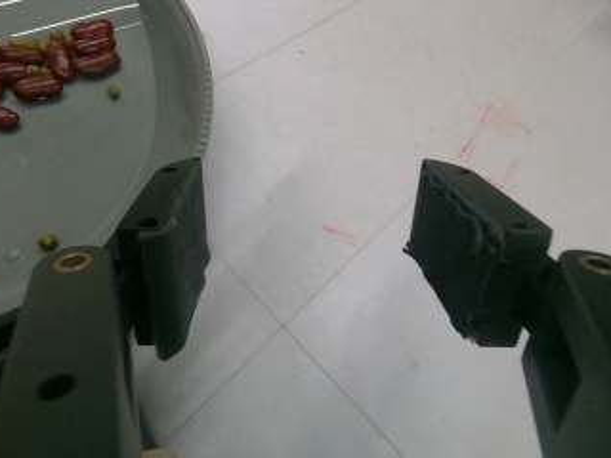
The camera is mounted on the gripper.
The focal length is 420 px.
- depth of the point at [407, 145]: 18.4 cm
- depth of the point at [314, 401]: 13.0 cm
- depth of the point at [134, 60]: 16.6 cm
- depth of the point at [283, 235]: 15.1 cm
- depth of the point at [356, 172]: 17.1 cm
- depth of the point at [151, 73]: 16.5 cm
